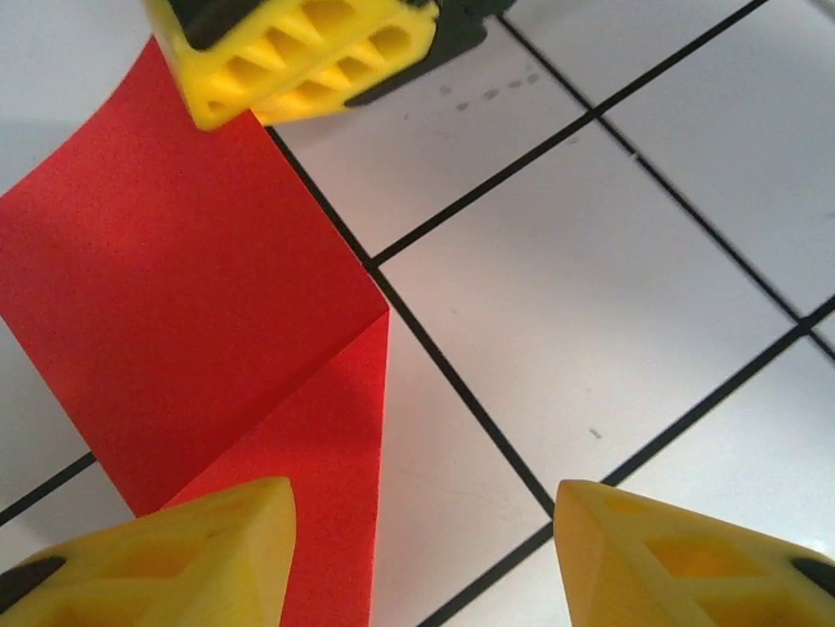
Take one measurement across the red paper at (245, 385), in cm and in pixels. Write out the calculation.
Physical size: about 14.4 cm
Edge pixels: (72, 137), (371, 566)
Size in the image = sqrt((371 - 72)^2 + (566 - 137)^2) = 523 px
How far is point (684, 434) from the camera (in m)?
0.15
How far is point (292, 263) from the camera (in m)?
0.12
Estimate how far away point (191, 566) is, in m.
0.06
